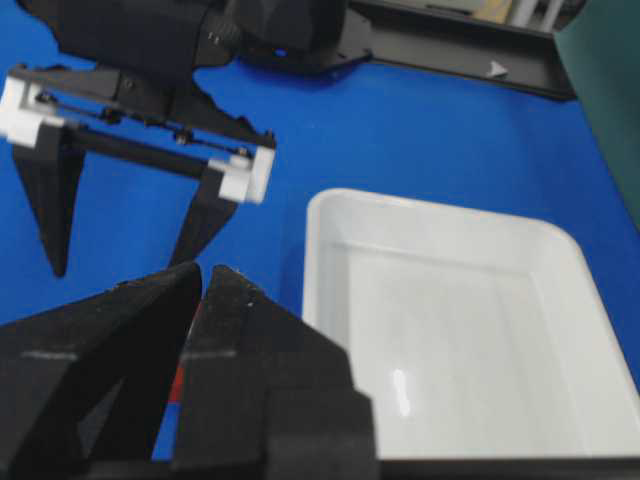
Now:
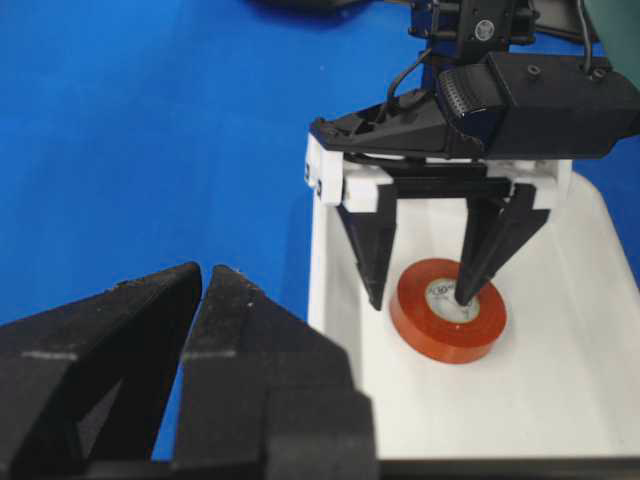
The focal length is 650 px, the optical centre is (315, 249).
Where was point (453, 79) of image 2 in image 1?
moved
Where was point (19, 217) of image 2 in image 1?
[22, 270]
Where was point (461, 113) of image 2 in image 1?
moved
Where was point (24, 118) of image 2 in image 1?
hidden
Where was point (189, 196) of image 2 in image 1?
hidden
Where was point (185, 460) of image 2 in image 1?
on the gripper
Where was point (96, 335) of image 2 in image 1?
on the gripper
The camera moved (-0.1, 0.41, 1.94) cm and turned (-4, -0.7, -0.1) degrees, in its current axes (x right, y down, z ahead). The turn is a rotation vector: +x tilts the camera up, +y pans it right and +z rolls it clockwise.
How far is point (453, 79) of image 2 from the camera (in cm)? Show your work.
Same point in image 1: it moved, so can't triangulate
Estimated depth ≈ 29.5 cm
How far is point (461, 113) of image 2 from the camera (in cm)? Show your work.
Same point in image 1: it moved, so can't triangulate
Estimated depth ≈ 28.2 cm
